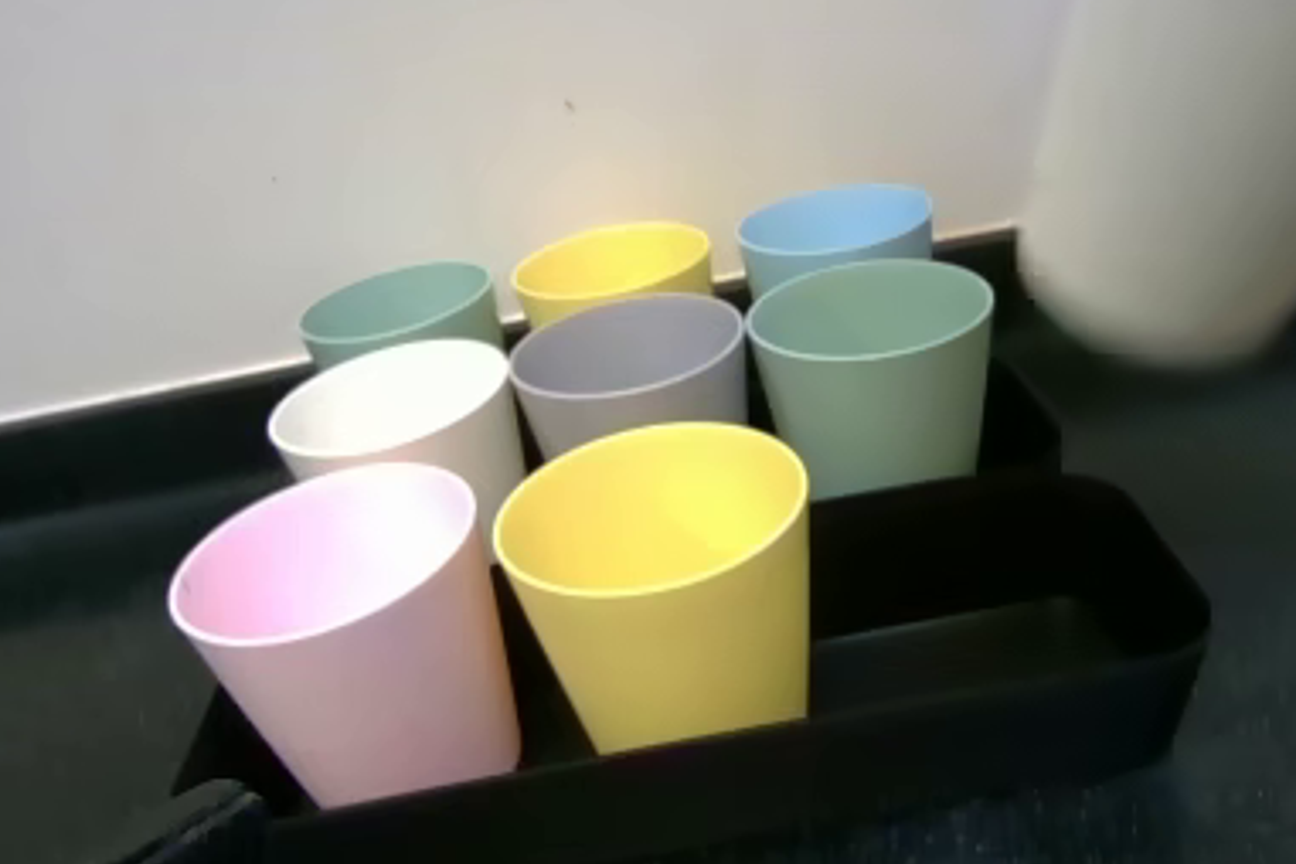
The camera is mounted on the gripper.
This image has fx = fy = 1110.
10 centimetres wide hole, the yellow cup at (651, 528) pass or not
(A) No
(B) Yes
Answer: (B)
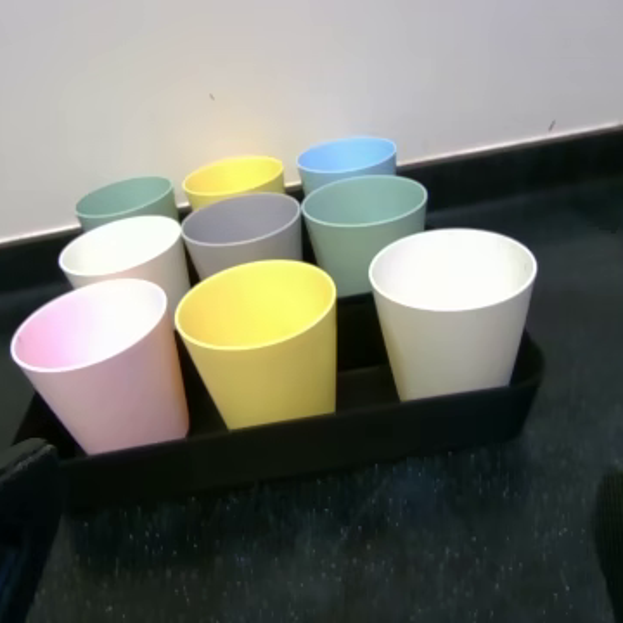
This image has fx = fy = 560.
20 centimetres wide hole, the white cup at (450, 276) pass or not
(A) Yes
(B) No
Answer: (A)
